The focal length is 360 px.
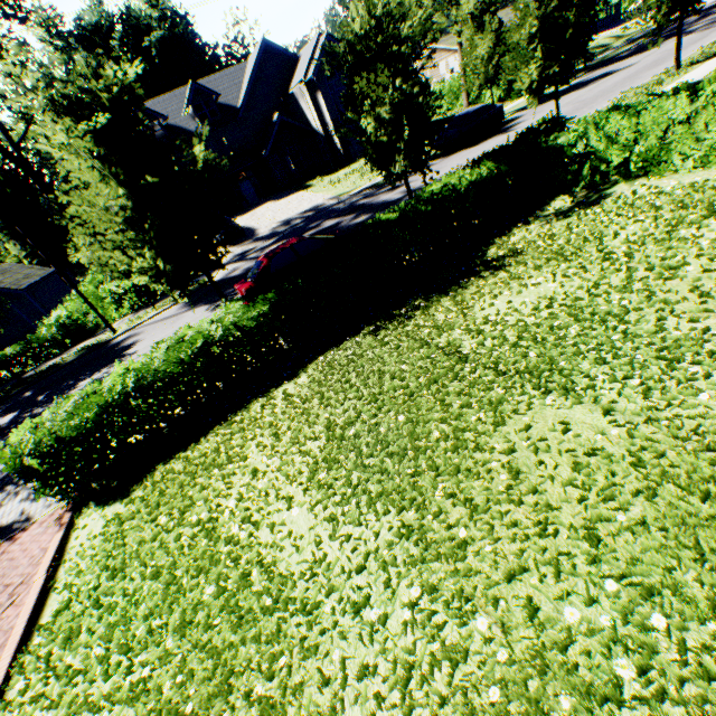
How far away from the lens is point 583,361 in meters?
4.31

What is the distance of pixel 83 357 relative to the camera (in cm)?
1761

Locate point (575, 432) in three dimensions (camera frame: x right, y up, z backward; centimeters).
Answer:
(213, -73, -351)

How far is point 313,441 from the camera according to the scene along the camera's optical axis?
5.41m

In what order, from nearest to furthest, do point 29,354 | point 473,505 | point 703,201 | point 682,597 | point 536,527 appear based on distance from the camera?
point 682,597, point 536,527, point 473,505, point 703,201, point 29,354

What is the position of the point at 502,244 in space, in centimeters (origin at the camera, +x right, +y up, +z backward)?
(356, 279, -880)

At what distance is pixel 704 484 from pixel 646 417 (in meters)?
0.84

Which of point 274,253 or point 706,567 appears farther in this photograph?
point 274,253

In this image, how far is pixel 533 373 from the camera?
14.8 feet

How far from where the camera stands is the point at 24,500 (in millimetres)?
8484

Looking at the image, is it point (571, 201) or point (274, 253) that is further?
point (274, 253)

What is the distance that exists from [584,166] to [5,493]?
17692 millimetres

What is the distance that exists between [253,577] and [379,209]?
1725 cm

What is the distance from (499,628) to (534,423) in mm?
2045

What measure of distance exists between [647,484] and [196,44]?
88356 mm

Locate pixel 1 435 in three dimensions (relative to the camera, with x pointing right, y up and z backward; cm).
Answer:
(-1292, -282, -1298)

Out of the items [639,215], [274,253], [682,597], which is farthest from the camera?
[274,253]

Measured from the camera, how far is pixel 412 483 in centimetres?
389

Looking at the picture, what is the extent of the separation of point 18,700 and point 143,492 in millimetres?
2911

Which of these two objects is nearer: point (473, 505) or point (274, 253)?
point (473, 505)

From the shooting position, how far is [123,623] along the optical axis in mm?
4129

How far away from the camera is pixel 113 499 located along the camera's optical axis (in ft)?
23.1

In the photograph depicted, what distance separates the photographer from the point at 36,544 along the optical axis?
6.89 meters
